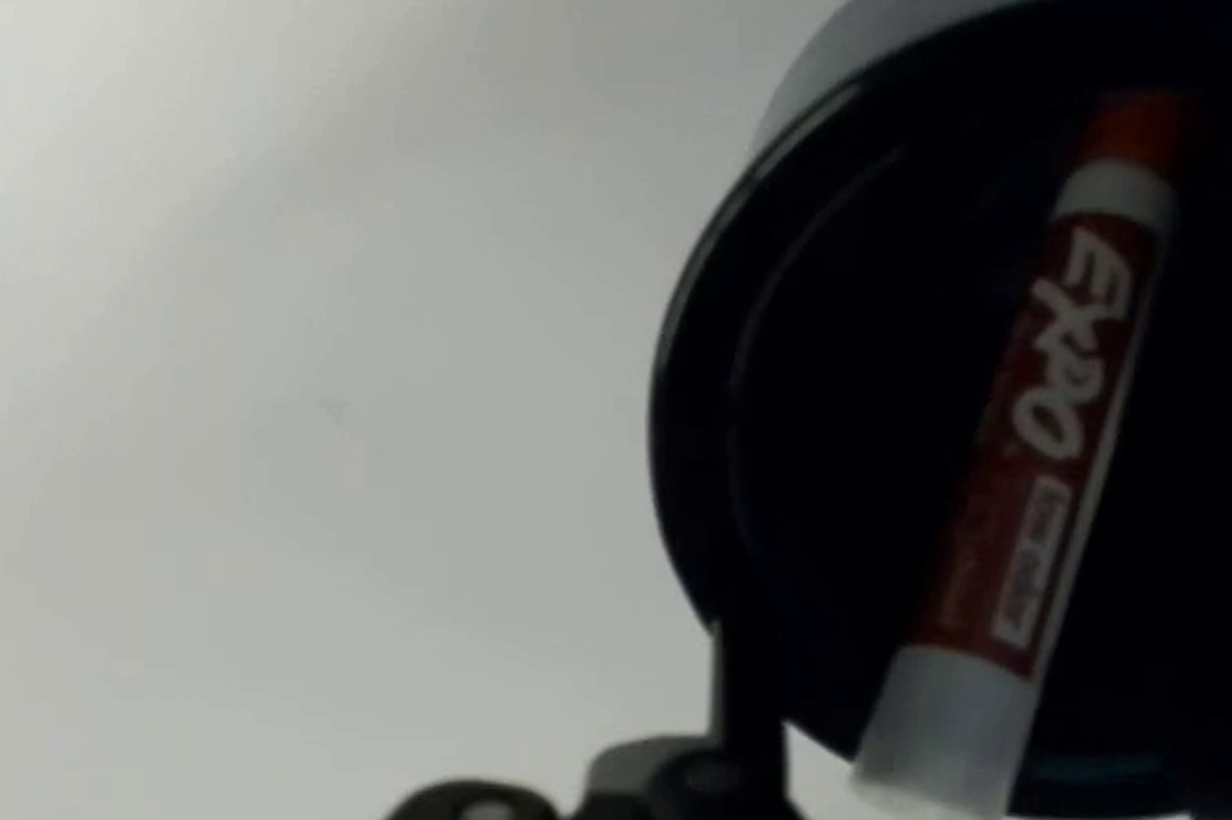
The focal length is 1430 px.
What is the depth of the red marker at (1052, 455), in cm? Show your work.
Actual size ≈ 1.6 cm
Endpoints: (978, 433), (1107, 471)
Size in the image = √((1107 - 978)² + (471 - 433)²) = 134 px
Depth = focal length · actual size / size in the image = 1430 · 1.6 / 134 = 17.1 cm
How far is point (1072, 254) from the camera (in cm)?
18.5
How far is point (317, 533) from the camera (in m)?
0.281
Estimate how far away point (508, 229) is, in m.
0.247
